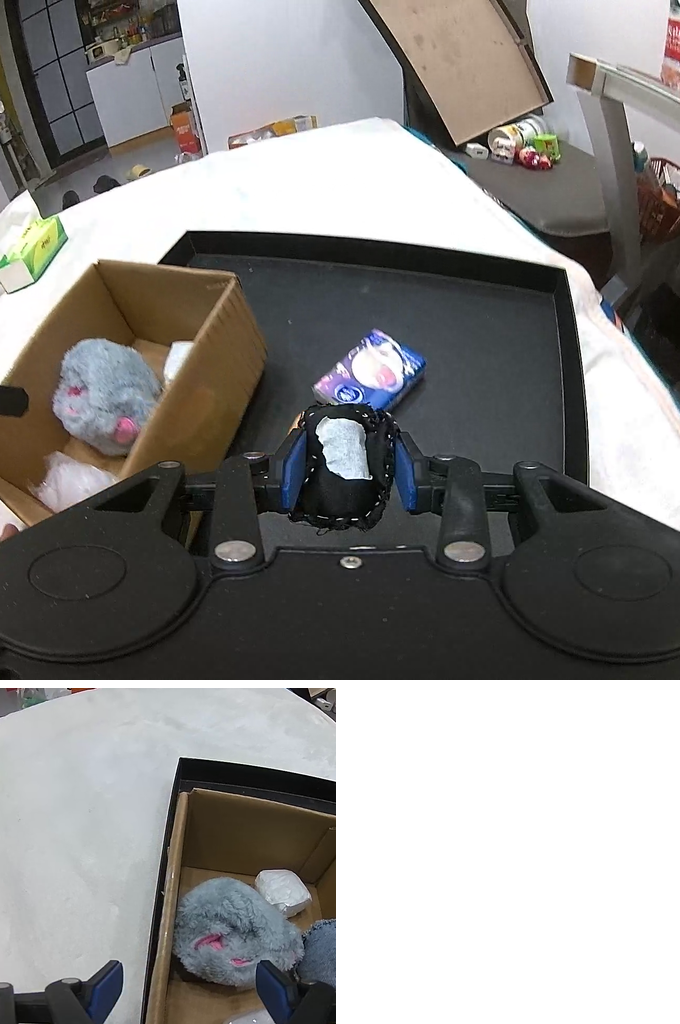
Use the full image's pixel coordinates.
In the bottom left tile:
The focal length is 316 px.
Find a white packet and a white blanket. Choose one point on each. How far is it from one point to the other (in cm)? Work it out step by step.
White packet: pixel (284, 891), depth ≈ 26.3 cm
White blanket: pixel (46, 820), depth ≈ 34.6 cm
Gap in the image plane ≈ 26.6 cm
Depth gap = 34.6 - 26.3 = 8.3 cm
Distance = √(gap in the image plane² + depth gap²) = √(26.6² + 8.3²) = 27.9 cm
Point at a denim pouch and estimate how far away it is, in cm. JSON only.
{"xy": [328, 952], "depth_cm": 22.2}
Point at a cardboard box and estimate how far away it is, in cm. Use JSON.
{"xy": [178, 846], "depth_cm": 20.2}
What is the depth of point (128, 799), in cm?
36.9
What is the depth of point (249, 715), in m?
0.510
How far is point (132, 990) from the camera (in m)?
0.249
